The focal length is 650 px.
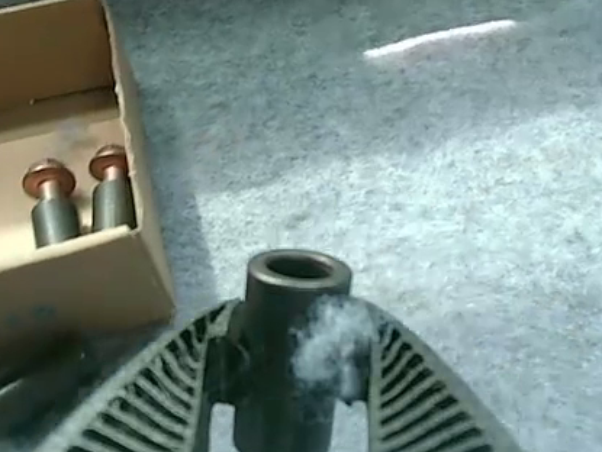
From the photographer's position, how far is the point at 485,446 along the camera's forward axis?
86 millimetres

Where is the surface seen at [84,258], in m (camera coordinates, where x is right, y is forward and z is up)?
(-0.068, 0.209, -0.010)

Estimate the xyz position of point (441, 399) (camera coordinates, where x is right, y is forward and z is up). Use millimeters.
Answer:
(20, 96, -25)

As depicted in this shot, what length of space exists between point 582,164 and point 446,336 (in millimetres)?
102

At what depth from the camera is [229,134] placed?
0.30m

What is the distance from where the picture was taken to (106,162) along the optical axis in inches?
10.84

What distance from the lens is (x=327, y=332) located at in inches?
4.27

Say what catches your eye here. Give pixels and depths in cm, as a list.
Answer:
- sleeve [286, 402]: 11.2 cm

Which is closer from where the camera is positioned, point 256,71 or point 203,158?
point 203,158

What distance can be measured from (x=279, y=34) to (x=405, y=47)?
7.0cm

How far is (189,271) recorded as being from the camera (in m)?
0.26

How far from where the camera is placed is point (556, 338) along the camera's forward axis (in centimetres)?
22.1

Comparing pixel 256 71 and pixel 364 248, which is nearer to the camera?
pixel 364 248

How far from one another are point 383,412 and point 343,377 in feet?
0.05

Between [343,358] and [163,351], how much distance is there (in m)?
0.03

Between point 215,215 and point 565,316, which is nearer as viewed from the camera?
point 565,316

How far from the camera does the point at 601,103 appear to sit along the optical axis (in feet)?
0.95

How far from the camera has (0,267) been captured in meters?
0.20
